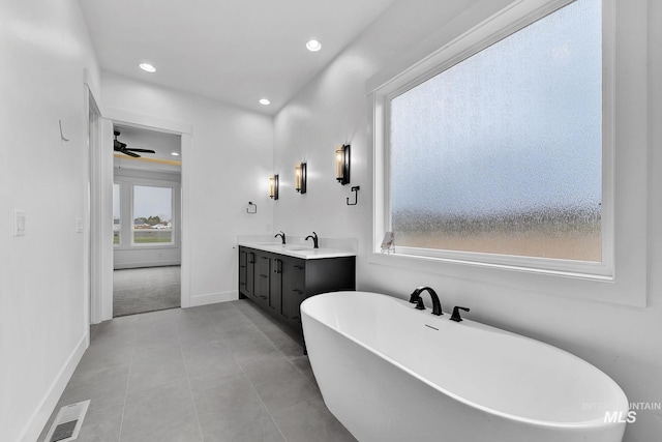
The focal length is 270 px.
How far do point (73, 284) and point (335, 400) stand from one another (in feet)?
7.24

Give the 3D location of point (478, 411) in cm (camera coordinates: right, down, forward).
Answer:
(44, 57, 81)

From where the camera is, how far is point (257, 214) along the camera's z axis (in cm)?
433

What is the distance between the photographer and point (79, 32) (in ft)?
7.63

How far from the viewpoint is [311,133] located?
3.43m

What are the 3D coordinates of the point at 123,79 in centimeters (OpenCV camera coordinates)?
(-258, -176, 340)

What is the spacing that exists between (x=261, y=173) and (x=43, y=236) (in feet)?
9.74

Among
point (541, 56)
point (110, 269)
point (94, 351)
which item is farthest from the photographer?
point (110, 269)

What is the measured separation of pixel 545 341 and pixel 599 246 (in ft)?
1.72

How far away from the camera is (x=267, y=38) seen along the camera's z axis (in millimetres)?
2725

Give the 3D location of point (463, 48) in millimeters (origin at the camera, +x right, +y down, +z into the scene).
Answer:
(902, -1172, 1853)

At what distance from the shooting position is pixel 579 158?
1.35 meters

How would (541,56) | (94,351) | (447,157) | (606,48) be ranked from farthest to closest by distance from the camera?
1. (94,351)
2. (447,157)
3. (541,56)
4. (606,48)

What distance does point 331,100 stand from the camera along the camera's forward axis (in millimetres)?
3061

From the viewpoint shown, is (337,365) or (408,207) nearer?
(337,365)

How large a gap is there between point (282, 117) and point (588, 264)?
3.92 meters

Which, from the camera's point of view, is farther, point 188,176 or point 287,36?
point 188,176

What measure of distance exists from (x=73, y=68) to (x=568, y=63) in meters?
3.38

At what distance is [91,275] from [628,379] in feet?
14.4

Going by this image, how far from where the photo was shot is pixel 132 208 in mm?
7199

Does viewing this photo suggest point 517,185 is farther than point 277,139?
No

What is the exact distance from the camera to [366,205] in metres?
2.53

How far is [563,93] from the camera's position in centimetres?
142
